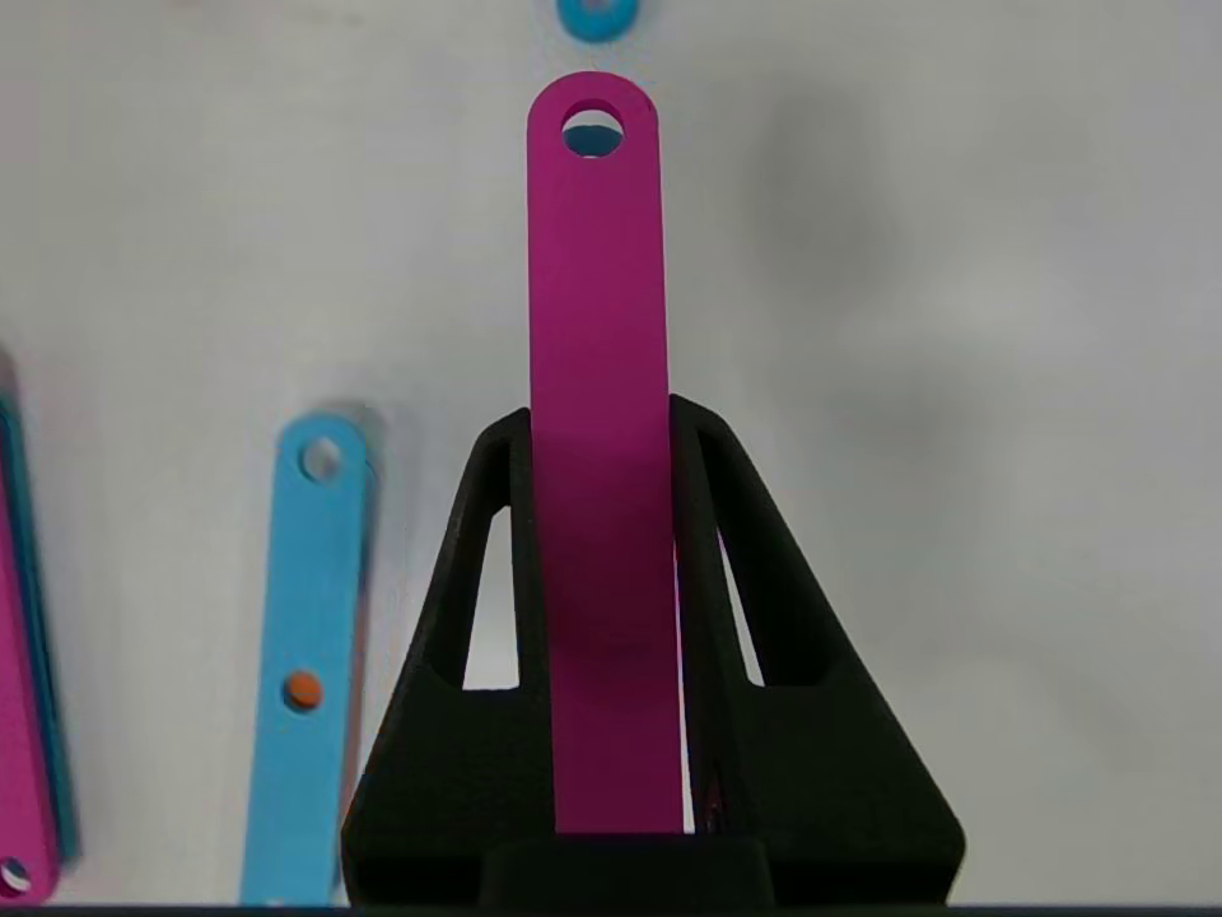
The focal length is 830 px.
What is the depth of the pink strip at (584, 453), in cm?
12.1
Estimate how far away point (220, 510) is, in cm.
19.0
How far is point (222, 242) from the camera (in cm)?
18.9
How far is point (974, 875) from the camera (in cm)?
17.1
